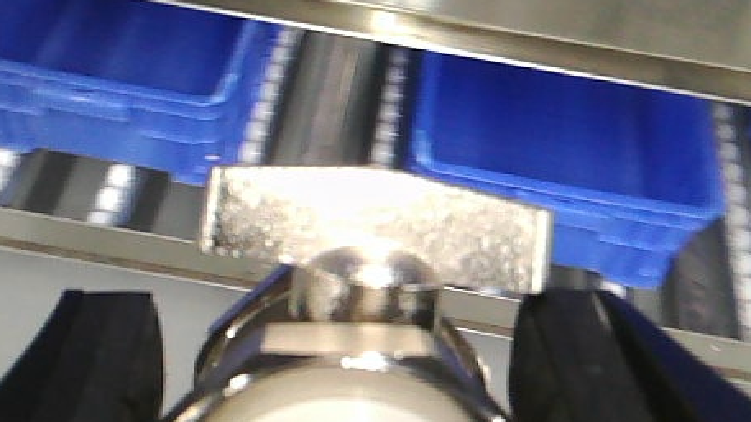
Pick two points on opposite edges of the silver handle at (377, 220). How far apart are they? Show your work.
Physical size ≈ 1.3 cm
Opposite edges: (372, 275), (382, 169)
Size in pixels = sqrt((382 - 372)^2 + (275 - 169)^2) = 106 px
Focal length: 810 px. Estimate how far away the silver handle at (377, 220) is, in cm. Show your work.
Distance from the camera = focal length * physical size / size in pixels = 810 * 1.3 / 106 = 9.9 cm
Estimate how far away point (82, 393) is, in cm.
9.2
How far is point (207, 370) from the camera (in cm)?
10.6
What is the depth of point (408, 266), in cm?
9.8
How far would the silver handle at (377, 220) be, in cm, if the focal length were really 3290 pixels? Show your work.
Distance from the camera = focal length * physical size / size in pixels = 3290 * 1.3 / 106 = 40.3 cm
